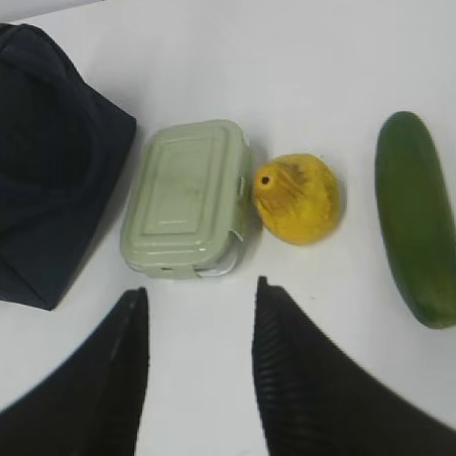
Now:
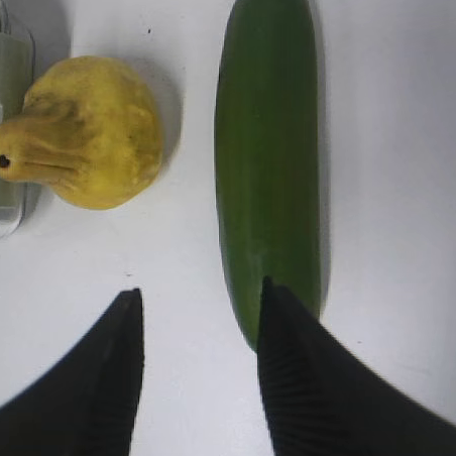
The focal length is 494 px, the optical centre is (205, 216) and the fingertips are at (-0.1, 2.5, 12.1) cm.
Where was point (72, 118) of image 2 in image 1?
[295, 170]
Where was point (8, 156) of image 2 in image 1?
[269, 176]
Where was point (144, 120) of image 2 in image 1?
[332, 182]
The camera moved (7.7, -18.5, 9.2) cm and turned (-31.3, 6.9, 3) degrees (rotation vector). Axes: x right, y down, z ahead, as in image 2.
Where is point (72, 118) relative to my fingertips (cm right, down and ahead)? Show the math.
Match in image 1: (295, 170)
Lens distortion: small
With the camera's turn undone = (295, 170) rotated by (31.3, -6.9, -3) degrees = (236, -152)
Parallax in y = -152 - 118 = -270 px
Pixels from centre = -152 - 216 = -368 px
Depth = (focal length * move down - pixels from centre * move ahead) / parallax = (494 * (-18.5) - (-368) * 9.2) / (-270) = (-9139 - (-3385.6)) / (-270) = -5753.4 / (-270) = 21.3 cm
Right of the camera = (x - centre x) * depth / focal length = (72 - 205) * 21.3 / 494 = -5.7 cm
Down from the camera = (y - centre y) * depth / focal length = (118 - 216) * 21.3 / 494 = -4.2 cm
Offset = (right, down, depth) - fingertips = (-5.7, -4.2, 21.3) - (-0.1, 2.5, 12.1) = (-5.6, -6.7, 9.2) cm
Between the fingers? no
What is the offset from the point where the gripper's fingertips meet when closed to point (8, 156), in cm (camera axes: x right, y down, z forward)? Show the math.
Match in image 1: (269, 176)
Lens distortion: small
With the camera's turn undone = (269, 176) rotated by (31.3, -6.9, -3) degrees = (204, -143)
Parallax in y = -143 - 156 = -299 px
Pixels from centre = -143 - 216 = -359 px
Depth = (focal length * move down - pixels from centre * move ahead) / parallax = (494 * (-18.5) - (-359) * 9.2) / (-299) = (-9139 - (-3302.8)) / (-299) = -5836.2 / (-299) = 19.5 cm
Right of the camera = (x - centre x) * depth / focal length = (8 - 205) * 19.5 / 494 = -7.8 cm
Down from the camera = (y - centre y) * depth / focal length = (156 - 216) * 19.5 / 494 = -2.4 cm
Offset = (right, down, depth) - fingertips = (-7.8, -2.4, 19.5) - (-0.1, 2.5, 12.1) = (-7.7, -4.9, 7.4) cm
Between the fingers? no
